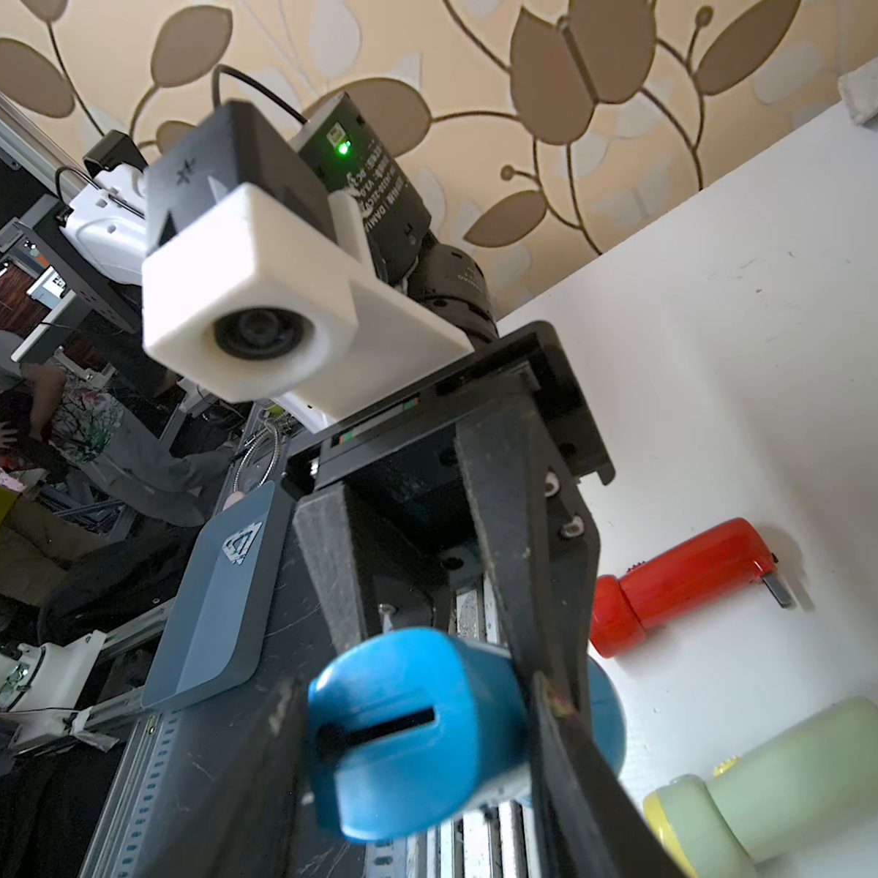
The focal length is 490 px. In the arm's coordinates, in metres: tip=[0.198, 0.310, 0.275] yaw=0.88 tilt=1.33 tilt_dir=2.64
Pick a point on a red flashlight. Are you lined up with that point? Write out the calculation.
Red flashlight: at (722, 559)
Going straight down, the gripper lands at: (418, 711)
Gap right in the image ≈ 0.051 m
Gap up in the image ≈ 0.136 m
Image right, in the arm's axes = (cos(yaw), sin(yaw)) = (cos(0.88), sin(0.88)) = (0.637, 0.771)
Image up, in the arm's axes = (-sin(yaw), cos(yaw)) = (-0.771, 0.637)
Move = gap right × image right + gap up × image up = 0.051 × (0.637, 0.771) + 0.136 × (-0.771, 0.637) = (-0.072, 0.126) m
Target = tip + move = (0.198, 0.310) + (-0.072, 0.126) = (0.126, 0.436) m
Length of the move = √((-0.072)² + 0.126²) = 0.145 m
Lined up (within 0.02 m)? 0.145 ≥ 0.02, so no
